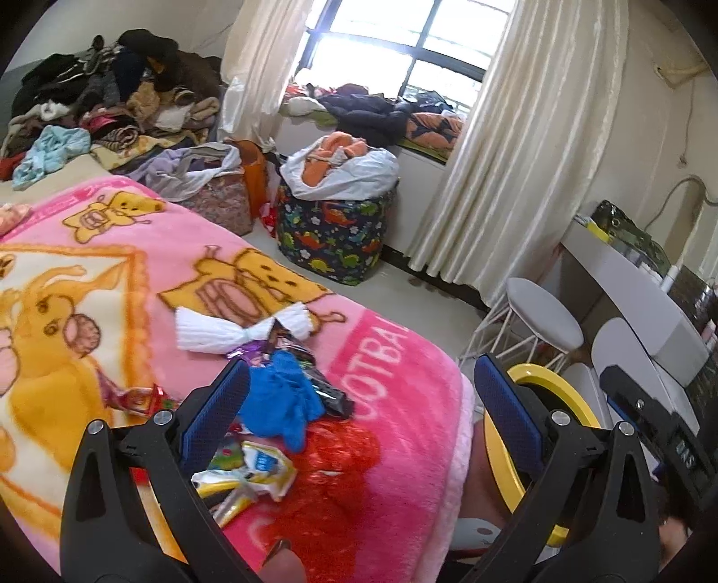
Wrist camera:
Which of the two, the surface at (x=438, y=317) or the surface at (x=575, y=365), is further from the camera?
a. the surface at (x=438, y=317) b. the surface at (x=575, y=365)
a. the surface at (x=438, y=317)
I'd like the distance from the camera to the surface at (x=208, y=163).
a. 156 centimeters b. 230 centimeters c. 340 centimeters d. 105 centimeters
d. 105 centimeters
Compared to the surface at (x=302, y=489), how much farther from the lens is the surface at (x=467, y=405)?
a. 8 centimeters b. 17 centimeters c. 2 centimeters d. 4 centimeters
b. 17 centimeters
